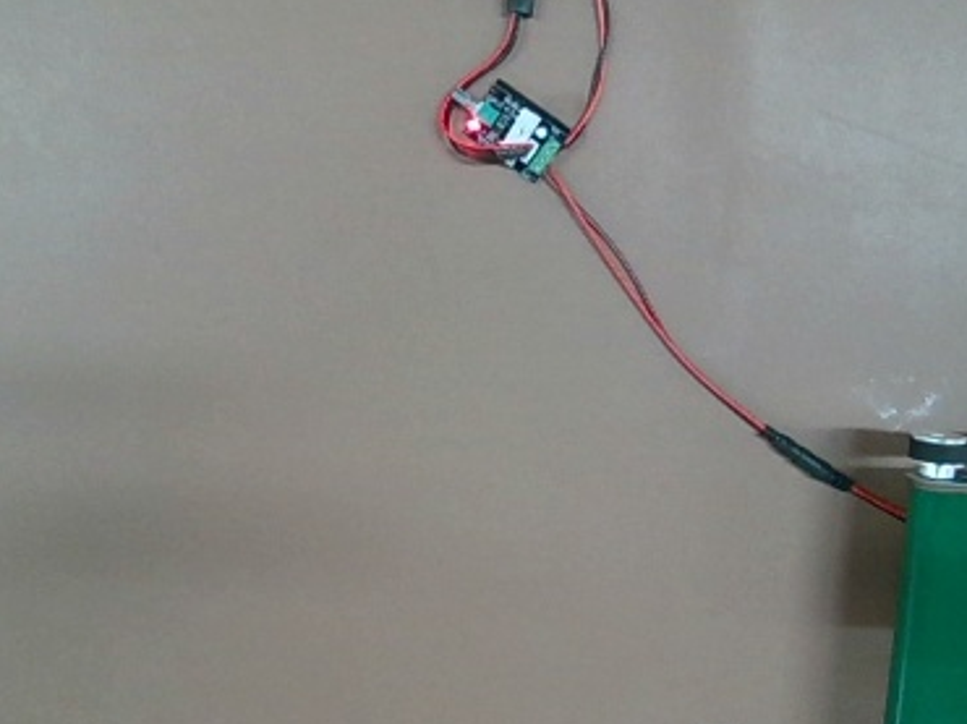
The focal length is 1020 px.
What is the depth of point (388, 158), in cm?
55.9
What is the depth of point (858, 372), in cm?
57.1
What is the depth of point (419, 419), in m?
0.579
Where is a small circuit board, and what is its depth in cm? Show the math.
Location: (516, 126)
Opposite edges: (479, 105), (552, 156)
Span in pixels = sqrt((552 - 479)^2 + (156 - 105)^2) = 89 px
Physical span ≈ 4.8 cm
Depth = focal length * physical span / span in pixels = 1020 * 4.8 / 89 = 55.0 cm
